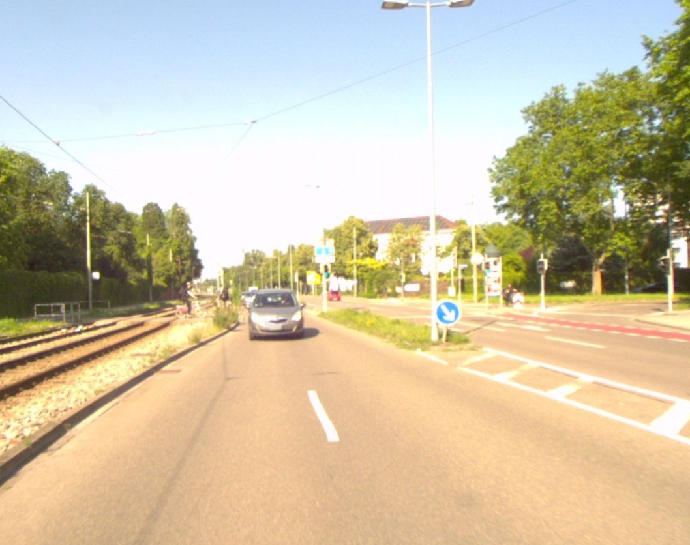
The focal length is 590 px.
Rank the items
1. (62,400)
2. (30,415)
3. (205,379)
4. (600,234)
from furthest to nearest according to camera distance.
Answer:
(600,234) → (205,379) → (62,400) → (30,415)

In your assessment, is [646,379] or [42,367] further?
[42,367]

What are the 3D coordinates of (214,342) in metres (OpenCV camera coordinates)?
(-4.30, 2.26, 18.45)

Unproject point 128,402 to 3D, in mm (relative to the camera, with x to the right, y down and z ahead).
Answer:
(-3423, 2026, 8761)

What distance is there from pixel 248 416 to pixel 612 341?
13.0 m

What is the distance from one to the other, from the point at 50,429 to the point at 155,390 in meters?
3.03

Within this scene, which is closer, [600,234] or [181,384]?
[181,384]

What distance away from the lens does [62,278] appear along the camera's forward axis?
141 feet

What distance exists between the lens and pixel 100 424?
24.2 feet

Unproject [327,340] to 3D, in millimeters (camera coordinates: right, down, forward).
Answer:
(-712, 2130, 18467)

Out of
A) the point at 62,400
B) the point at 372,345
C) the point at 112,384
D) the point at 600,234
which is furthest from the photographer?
the point at 600,234

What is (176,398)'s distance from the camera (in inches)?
359

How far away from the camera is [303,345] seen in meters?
17.2

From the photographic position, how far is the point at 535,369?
11.7 meters

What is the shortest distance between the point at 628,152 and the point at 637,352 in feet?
159

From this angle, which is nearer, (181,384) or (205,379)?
(181,384)

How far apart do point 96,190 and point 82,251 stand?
5.95 metres

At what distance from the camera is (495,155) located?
56633mm

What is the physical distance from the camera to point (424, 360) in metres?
13.1

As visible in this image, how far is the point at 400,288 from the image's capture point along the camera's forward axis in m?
79.4

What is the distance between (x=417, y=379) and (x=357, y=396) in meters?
1.98

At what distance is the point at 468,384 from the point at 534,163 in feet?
161

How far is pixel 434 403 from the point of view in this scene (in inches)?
328
